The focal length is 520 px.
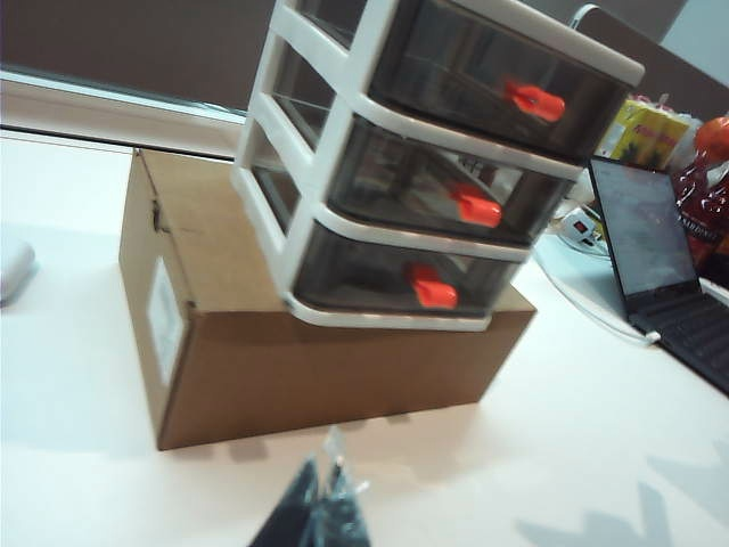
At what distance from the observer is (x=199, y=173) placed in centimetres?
33.6

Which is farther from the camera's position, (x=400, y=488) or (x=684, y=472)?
(x=684, y=472)

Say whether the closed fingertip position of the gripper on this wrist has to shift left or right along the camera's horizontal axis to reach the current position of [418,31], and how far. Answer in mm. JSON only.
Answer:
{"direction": "right", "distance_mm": 26}

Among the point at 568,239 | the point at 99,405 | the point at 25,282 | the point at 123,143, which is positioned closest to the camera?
the point at 99,405

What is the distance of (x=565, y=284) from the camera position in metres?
0.677

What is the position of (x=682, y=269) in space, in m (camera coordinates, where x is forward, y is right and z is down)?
(0.763, 0.453, -0.008)

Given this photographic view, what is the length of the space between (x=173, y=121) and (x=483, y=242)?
0.490m

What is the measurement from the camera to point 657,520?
0.359 metres

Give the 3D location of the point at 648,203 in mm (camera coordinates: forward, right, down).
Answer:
(741, 391, -102)

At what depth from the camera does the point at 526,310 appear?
1.166ft

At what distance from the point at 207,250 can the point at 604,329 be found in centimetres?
49.2

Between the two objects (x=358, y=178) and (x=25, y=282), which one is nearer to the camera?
(x=358, y=178)

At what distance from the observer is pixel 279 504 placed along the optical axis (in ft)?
0.769

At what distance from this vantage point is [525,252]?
0.286m

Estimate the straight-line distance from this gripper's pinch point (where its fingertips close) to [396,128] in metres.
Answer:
0.155

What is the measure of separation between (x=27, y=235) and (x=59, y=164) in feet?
0.401

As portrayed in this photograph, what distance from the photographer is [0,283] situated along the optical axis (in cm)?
28.9

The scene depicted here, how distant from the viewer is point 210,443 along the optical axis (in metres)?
0.277

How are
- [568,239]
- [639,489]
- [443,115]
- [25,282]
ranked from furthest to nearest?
[568,239] > [639,489] > [25,282] > [443,115]

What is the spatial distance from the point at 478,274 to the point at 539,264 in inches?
17.70

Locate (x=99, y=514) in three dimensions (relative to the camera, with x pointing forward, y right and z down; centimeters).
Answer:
(22.6, -12.0, 10.4)

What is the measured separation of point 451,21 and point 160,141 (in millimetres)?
467

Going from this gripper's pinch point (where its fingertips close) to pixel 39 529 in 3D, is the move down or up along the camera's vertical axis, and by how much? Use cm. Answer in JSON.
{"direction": "down", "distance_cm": 6.7}

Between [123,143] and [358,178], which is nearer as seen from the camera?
[358,178]

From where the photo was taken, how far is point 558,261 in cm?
74.4

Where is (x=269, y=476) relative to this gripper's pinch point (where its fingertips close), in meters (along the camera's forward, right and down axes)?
(0.179, -0.046, 0.069)

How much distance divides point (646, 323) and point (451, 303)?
45.4 cm
